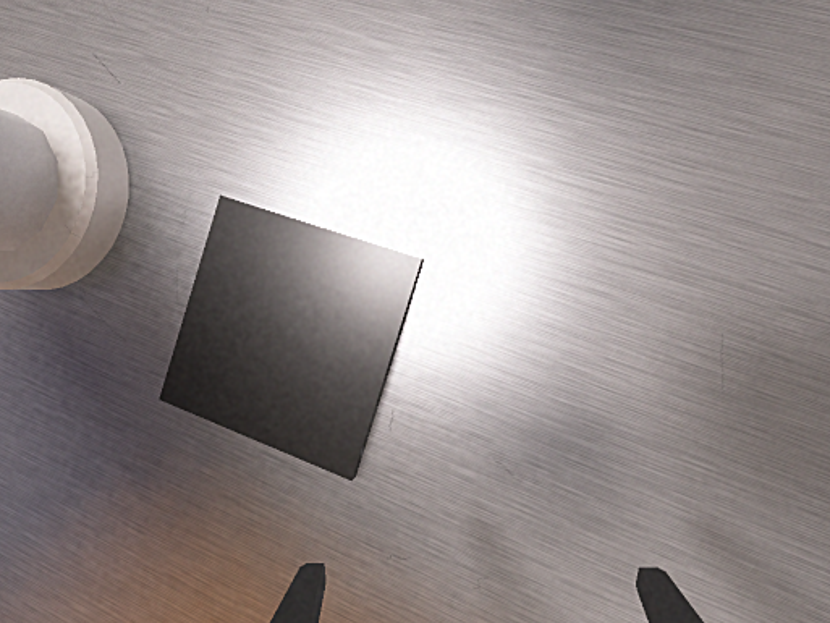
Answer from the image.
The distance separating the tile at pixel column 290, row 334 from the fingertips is 12.3cm.
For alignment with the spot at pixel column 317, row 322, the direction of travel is left.
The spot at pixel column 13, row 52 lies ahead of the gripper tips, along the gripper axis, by 18.4cm.
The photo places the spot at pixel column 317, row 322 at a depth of 20.8cm.
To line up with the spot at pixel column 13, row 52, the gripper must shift left.
